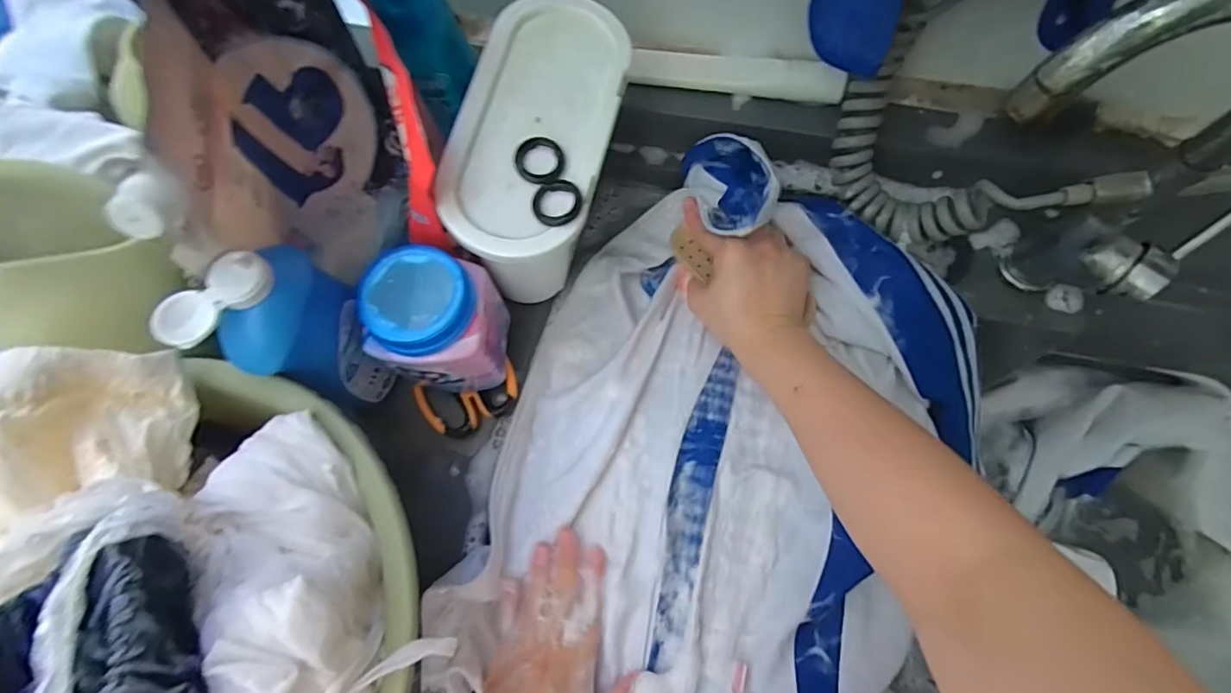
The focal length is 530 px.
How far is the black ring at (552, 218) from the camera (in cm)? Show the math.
Endpoints: (531, 204), (583, 204)
Actual span ~ 3.5 cm
Span in the image = 583 - 531 = 52 px
Depth = focal length * actual span / span in the image = 530 * 3.5 / 52 = 35.7 cm
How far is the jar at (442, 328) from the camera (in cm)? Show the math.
Endpoints: (357, 318), (509, 318)
Actual span ~ 12.0 cm
Span in the image = 509 - 357 = 152 px
Depth = focal length * actual span / span in the image = 530 * 12.0 / 152 = 41.8 cm
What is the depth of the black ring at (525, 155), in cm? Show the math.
Endpoints: (514, 161), (565, 161)
Actual span ~ 3.6 cm
Span in the image = 565 - 514 = 51 px
Depth = focal length * actual span / span in the image = 530 * 3.6 / 51 = 37.4 cm
